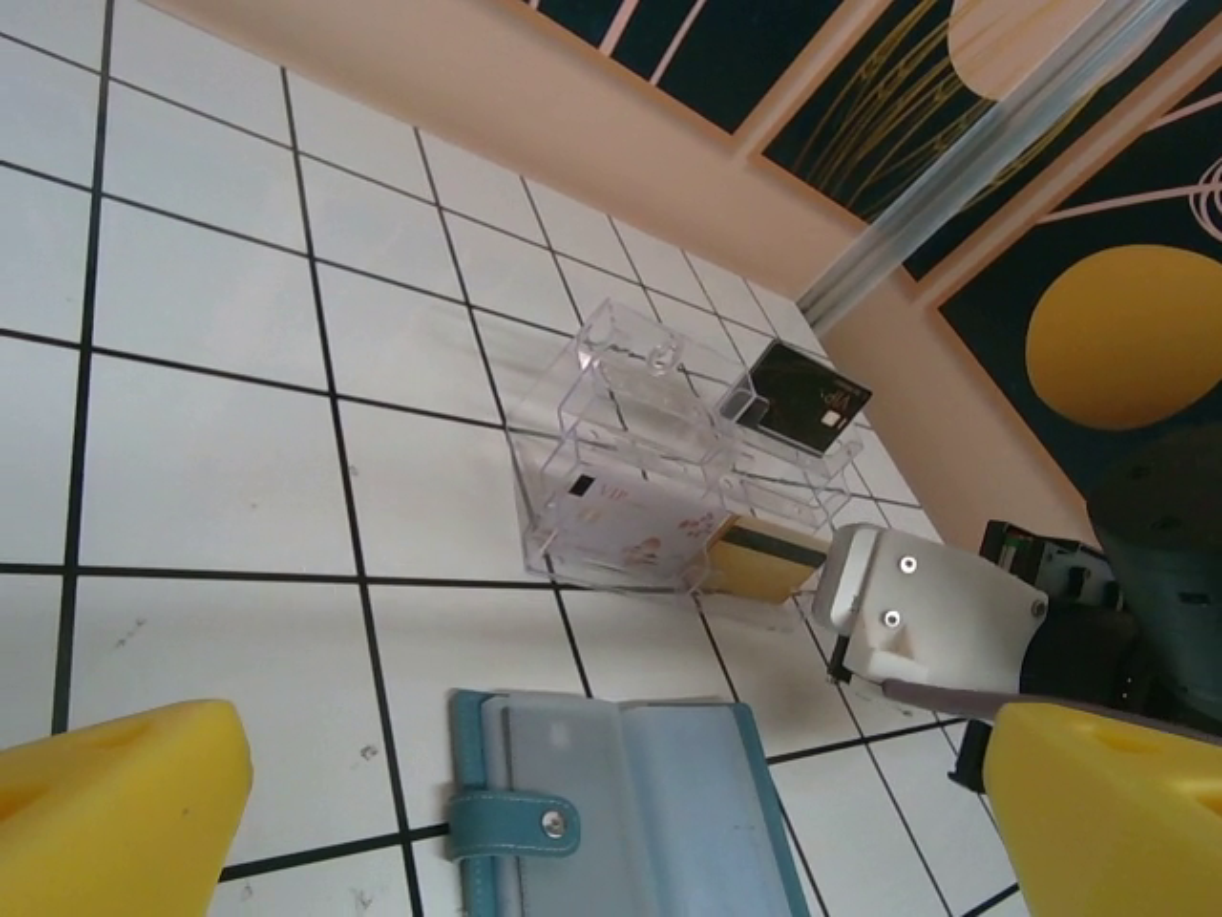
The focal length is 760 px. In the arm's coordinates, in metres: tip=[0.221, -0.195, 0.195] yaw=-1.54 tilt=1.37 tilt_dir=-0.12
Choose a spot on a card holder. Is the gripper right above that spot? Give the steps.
Card holder: pixel (592, 807)
Spot straight below the gripper: below the picture
Error right in the picture ≈ 0.119 m
Error up in the picture ≈ 0.085 m
Picture right, in the arm's axes = (cos(yaw), sin(yaw)) = (cos(-1.54), sin(-1.54)) = (0.031, -1.000)
Picture up, in the arm's axes = (-sin(yaw), cos(yaw)) = (1.000, 0.031)
Move = error right × picture right + error up × picture up = 0.119 × (0.031, -1.000) + 0.085 × (1.000, 0.031) = (0.089, -0.116) m
New position = tip + move = (0.221, -0.195) + (0.089, -0.116) = (0.310, -0.311) m
Distance to move = √(0.089² + (-0.116)²) = 0.146 m
Lined up (within 0.02 m)? 0.146 ≥ 0.02, so no
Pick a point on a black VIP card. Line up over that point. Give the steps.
Black VIP card: pixel (812, 402)
Spot straight below the gripper: below the picture
Error right in the picture ≈ 0.205 m
Error up in the picture ≈ 0.316 m
Picture right, in the arm's axes = (cos(yaw), sin(yaw)) = (cos(-1.54), sin(-1.54)) = (0.031, -1.000)
Picture up, in the arm's axes = (-sin(yaw), cos(yaw)) = (1.000, 0.031)
Move = error right × picture right + error up × picture up = 0.205 × (0.031, -1.000) + 0.316 × (1.000, 0.031) = (0.322, -0.195) m
New position = tip + move = (0.221, -0.195) + (0.322, -0.195) = (0.543, -0.390) m
Distance to move = √(0.322² + (-0.195)²) = 0.376 m
Already lined up (within 0.02 m)? 0.376 ≥ 0.02, so no
